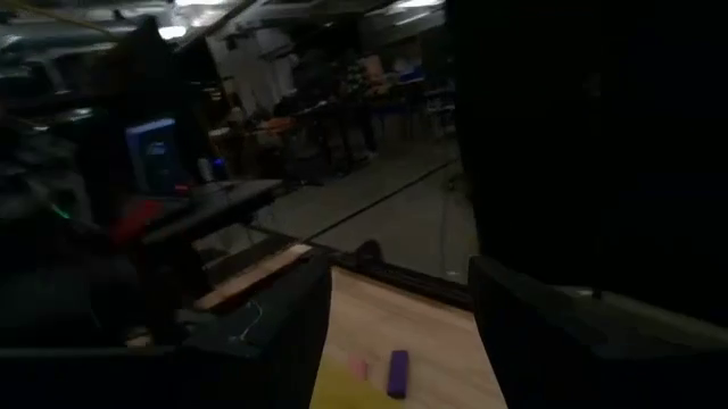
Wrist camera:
1. Which is farther away in this picture, the point at x=362, y=83 or the point at x=379, y=391? Return JSON.
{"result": "point at x=362, y=83"}
2. Depth estimate for the point at x=176, y=32, please. Measure in meters. Return JSON.
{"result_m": 4.73}
3. How distant is the point at x=262, y=133 from the point at x=362, y=83? Measure in meters. Return JSON.
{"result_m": 1.58}
4. Please tell me the depth of the point at x=143, y=44 as seen from the camera. Measure in meters. Return JSON.
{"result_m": 0.98}
